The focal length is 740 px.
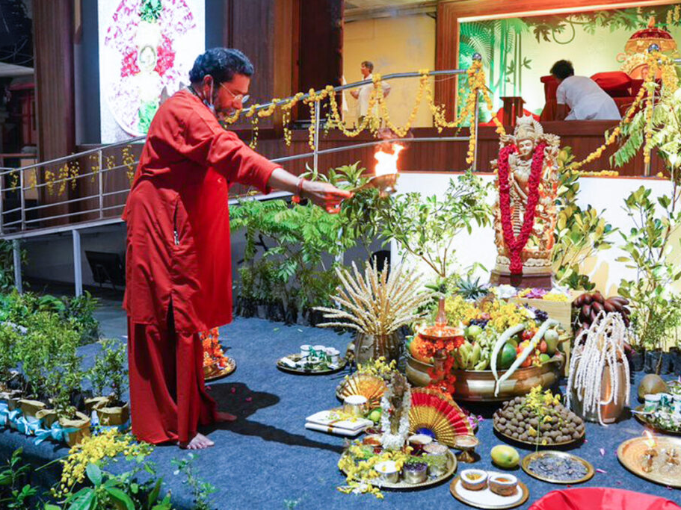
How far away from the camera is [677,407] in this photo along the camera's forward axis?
373 cm

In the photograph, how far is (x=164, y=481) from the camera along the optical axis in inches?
121

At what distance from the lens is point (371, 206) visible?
222 inches

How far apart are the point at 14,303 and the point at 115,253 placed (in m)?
4.86

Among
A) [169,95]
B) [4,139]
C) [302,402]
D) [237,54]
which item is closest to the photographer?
[237,54]

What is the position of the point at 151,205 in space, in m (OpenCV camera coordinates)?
(-0.83, -0.22, 3.23)

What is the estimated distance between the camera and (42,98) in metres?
10.8

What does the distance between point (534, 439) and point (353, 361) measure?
1.45 m

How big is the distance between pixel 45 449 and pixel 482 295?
288 cm

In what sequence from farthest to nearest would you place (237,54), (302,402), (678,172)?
(678,172) → (302,402) → (237,54)

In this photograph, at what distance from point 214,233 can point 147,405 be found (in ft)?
2.76

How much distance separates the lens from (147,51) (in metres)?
9.86

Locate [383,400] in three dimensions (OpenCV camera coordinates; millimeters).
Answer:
(198, 667, 3367)

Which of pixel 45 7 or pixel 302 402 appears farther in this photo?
pixel 45 7

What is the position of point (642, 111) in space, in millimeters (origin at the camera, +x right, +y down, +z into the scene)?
(2146, -1020, 5212)

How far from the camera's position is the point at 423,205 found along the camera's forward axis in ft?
19.3

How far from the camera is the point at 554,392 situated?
4206 mm

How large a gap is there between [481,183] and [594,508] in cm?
356

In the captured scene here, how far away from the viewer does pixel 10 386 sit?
4172mm

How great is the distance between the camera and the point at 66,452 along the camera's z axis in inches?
134

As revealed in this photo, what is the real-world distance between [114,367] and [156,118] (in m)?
1.44

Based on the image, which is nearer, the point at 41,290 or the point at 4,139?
the point at 41,290

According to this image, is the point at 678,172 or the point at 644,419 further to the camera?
the point at 678,172
